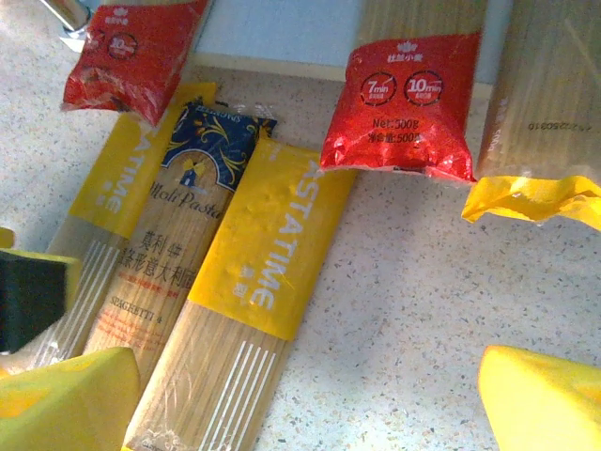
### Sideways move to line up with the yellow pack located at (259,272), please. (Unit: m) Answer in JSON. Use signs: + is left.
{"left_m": 0.032}

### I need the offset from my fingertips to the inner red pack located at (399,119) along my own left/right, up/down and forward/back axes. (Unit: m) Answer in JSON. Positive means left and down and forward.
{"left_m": -0.051, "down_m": -0.037, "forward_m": 0.137}

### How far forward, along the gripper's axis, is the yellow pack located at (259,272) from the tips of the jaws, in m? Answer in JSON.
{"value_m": 0.153}

